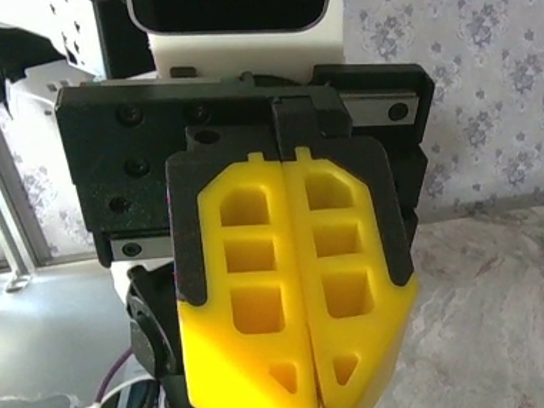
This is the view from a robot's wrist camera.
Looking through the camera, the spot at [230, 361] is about 4.1 in away.
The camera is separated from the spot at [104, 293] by 26.2 in.
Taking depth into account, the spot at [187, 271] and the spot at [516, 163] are 28.4 in apart.
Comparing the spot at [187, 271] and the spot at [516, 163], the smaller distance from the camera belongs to the spot at [187, 271].
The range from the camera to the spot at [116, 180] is 5.9 in.
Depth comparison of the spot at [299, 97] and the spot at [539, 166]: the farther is the spot at [539, 166].
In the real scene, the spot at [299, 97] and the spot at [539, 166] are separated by 27.5 in, point to point.
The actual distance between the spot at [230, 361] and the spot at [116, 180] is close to 2.6 in.
